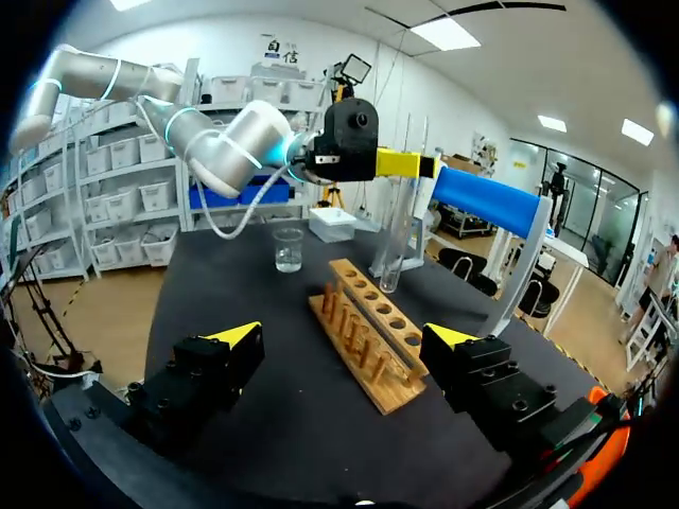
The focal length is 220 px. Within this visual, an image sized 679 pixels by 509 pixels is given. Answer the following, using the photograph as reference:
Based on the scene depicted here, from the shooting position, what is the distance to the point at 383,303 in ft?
0.95

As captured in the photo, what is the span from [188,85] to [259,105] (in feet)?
5.29

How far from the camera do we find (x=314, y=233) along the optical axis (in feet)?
2.29

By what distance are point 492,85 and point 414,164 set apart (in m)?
4.02

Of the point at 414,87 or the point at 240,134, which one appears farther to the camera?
the point at 414,87

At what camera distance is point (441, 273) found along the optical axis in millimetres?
551

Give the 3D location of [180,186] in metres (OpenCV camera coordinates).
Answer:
(-1.289, -0.485, 1.376)

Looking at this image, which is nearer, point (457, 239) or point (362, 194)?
point (362, 194)

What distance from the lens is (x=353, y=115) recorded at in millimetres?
243

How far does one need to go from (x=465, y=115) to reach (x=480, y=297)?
4100mm

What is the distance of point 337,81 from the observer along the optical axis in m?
1.41

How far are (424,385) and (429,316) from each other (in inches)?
6.59

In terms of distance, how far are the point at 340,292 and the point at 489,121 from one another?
5217 mm

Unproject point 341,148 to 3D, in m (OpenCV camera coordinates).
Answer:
(-0.003, -0.111, 0.237)

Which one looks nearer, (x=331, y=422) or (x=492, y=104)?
(x=331, y=422)

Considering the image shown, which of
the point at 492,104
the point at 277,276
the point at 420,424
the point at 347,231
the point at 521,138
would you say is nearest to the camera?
the point at 420,424

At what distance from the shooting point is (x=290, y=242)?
452mm

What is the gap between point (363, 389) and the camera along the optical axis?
0.814ft

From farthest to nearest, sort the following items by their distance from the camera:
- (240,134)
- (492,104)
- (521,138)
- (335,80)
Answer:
1. (521,138)
2. (492,104)
3. (335,80)
4. (240,134)

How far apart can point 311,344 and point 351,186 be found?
2551 millimetres

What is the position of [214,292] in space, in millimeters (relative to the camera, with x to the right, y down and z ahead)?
(-256, 88, 385)

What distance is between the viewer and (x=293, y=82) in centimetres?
144.0

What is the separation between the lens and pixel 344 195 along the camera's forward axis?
106.43 inches
